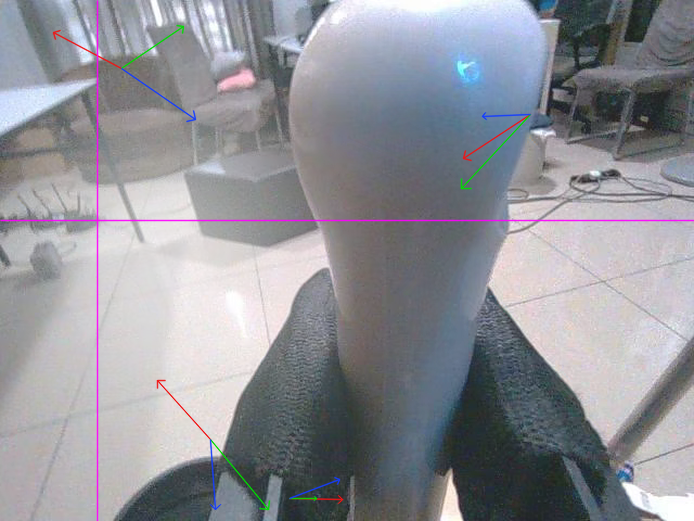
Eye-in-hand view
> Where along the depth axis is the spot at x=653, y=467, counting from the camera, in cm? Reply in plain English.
I'd estimate 86.3 cm.
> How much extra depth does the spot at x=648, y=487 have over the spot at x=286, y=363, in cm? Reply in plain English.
Approximately 77.6 cm.
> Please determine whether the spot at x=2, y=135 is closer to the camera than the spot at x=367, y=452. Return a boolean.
false
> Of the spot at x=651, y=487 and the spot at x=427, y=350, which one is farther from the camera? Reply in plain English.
The spot at x=651, y=487 sits farther back.
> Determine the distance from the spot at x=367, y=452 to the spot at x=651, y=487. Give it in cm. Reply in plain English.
Just about 103.6 cm.
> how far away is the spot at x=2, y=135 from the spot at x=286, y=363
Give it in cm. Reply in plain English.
I get 118.1 cm.
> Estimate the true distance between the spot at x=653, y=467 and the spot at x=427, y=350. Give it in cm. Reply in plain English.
Roughly 107.1 cm.
